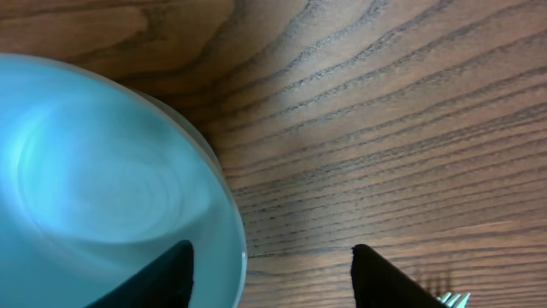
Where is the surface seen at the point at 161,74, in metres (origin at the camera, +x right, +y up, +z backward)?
(-0.047, 0.033, -0.115)

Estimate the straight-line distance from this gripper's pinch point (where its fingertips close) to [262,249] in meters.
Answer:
0.052

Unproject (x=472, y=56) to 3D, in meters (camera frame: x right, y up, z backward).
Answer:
(0.085, 0.043, -0.119)

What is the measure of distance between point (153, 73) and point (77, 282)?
10.4 centimetres

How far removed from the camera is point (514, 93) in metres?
0.125

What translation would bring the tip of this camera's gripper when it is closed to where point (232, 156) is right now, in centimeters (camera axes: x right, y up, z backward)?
(-1.8, 3.3, -3.3)

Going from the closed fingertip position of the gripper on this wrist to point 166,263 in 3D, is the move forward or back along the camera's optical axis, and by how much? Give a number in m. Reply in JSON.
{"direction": "back", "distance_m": 0.020}

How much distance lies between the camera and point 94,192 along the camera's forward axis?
0.127m

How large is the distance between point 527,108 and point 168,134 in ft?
0.535

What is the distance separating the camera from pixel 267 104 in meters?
0.121

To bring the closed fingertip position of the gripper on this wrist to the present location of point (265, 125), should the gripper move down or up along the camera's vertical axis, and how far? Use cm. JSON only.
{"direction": "up", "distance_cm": 4.7}

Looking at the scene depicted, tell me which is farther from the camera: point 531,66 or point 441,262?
point 441,262

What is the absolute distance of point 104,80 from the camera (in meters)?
0.109

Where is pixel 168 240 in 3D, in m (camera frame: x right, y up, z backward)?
(-0.052, -0.042, -0.135)

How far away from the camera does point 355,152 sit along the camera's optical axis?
13.0 centimetres

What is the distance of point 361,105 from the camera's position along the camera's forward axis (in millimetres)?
123

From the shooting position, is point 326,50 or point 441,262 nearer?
point 326,50

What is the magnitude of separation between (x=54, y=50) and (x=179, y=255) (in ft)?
0.322

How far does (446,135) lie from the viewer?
12.9 cm

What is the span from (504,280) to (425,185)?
85 millimetres

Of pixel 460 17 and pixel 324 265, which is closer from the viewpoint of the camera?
pixel 460 17

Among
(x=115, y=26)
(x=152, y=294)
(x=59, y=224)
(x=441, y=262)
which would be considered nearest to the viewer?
(x=152, y=294)

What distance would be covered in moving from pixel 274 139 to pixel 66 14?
9.6 centimetres

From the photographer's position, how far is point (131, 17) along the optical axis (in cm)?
10.8

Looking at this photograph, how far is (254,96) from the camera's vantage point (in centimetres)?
12.0

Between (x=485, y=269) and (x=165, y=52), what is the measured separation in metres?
0.201

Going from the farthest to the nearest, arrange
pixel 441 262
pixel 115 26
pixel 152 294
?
1. pixel 441 262
2. pixel 115 26
3. pixel 152 294
